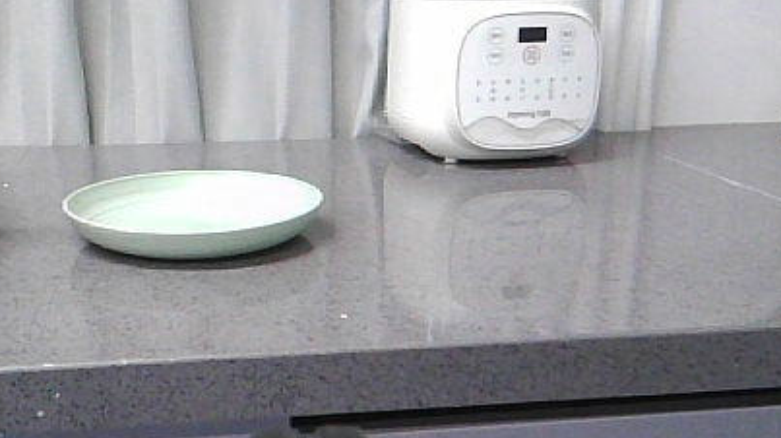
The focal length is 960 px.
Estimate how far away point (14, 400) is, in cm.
50.2
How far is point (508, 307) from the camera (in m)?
0.581
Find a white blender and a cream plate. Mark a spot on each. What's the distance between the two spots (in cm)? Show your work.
White blender: pixel (493, 16), depth ≈ 89.7 cm
Cream plate: pixel (179, 212), depth ≈ 75.9 cm
Offset in the image plane ≈ 33.3 cm
Depth offset = 89.7 - 75.9 = 13.8 cm
Distance = √(offset in the image plane² + depth offset²) = √(33.3² + 13.8²) = 36.0 cm
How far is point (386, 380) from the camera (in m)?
0.528
